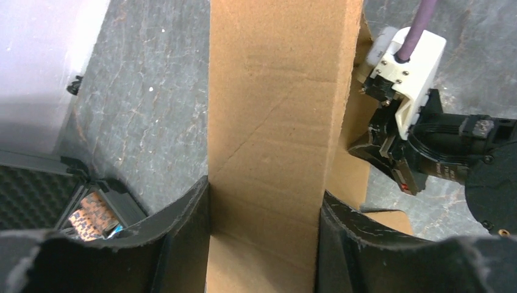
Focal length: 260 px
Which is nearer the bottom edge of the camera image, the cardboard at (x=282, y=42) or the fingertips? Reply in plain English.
The fingertips are closer to the bottom edge than the cardboard at (x=282, y=42).

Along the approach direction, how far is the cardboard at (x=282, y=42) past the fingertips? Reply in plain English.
The approach-axis offset between the TCP and the cardboard at (x=282, y=42) is 11 mm.

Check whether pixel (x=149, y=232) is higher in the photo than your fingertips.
No.

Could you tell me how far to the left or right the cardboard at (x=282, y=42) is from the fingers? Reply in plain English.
The arm's lateral step to align the jaws with the cardboard at (x=282, y=42) is 9 mm right.

